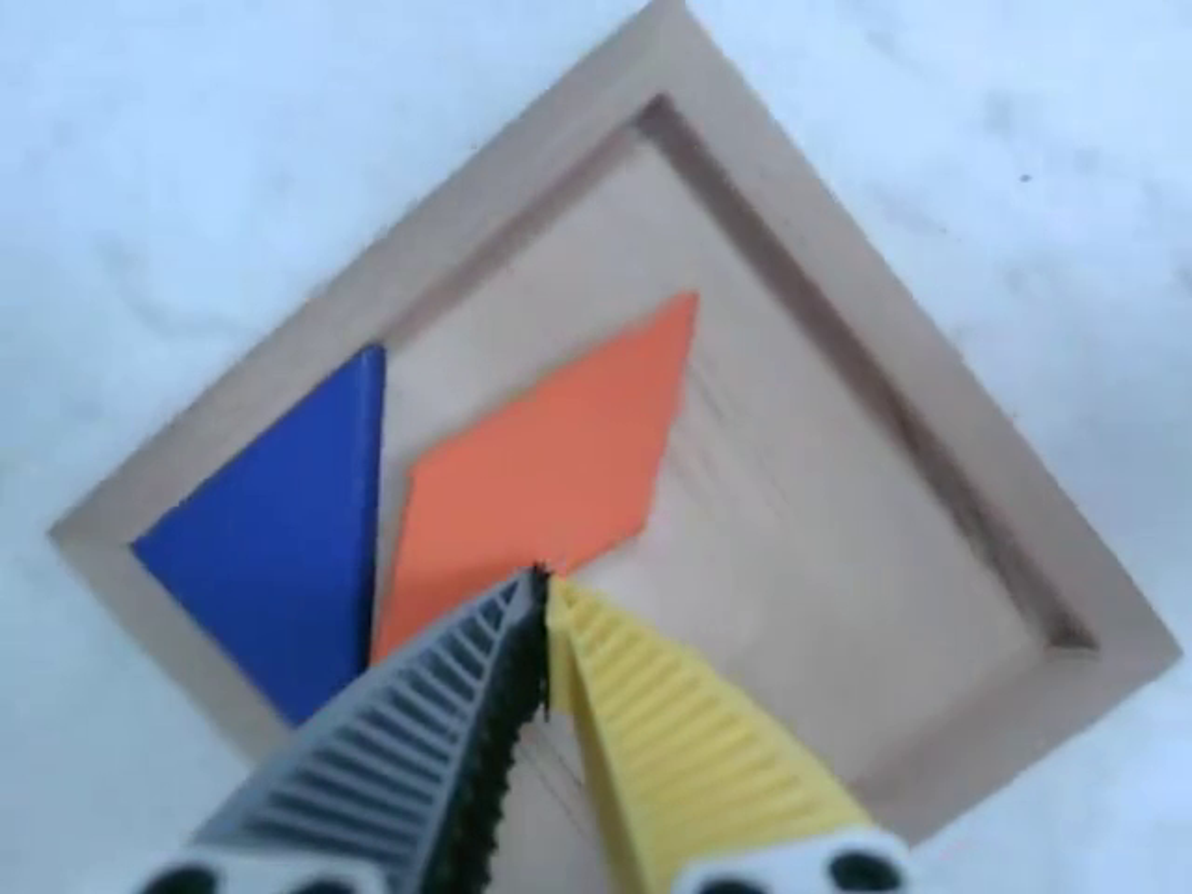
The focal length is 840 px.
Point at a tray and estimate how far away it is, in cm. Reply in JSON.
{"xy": [894, 356], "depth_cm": 12.4}
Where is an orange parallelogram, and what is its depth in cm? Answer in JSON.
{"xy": [550, 457], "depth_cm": 13.0}
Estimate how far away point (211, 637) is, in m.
0.131
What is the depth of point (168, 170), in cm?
13.0
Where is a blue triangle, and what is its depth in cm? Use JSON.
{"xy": [282, 541], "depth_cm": 12.9}
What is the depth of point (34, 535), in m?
0.138
